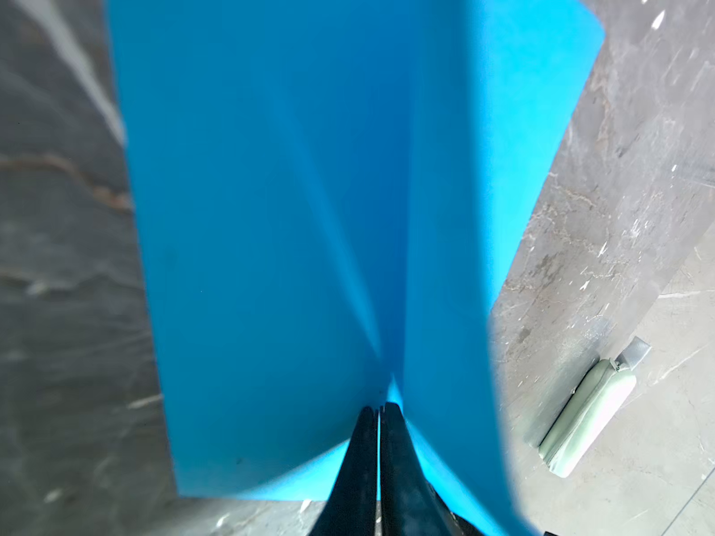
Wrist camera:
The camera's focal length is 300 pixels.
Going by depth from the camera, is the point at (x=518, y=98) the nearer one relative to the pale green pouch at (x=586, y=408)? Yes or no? Yes
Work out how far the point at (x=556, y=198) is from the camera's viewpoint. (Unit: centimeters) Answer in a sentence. The depth is 10.1 centimeters.
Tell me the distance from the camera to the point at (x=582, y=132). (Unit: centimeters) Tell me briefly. About 9.0 centimeters from the camera.
